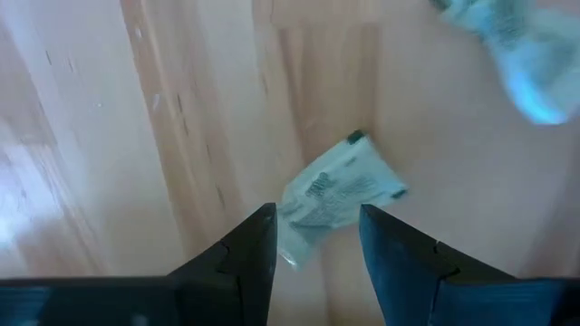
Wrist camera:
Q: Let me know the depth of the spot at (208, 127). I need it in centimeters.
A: 11.8 centimeters or so.
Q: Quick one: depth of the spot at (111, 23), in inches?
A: That's 4.1 inches.
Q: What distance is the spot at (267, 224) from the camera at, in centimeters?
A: That's 8.7 centimeters.
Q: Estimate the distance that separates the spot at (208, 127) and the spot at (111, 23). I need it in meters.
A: Around 0.049 meters, point to point.
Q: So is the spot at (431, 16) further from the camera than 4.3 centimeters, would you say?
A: Yes.
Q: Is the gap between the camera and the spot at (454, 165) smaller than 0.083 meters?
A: No.
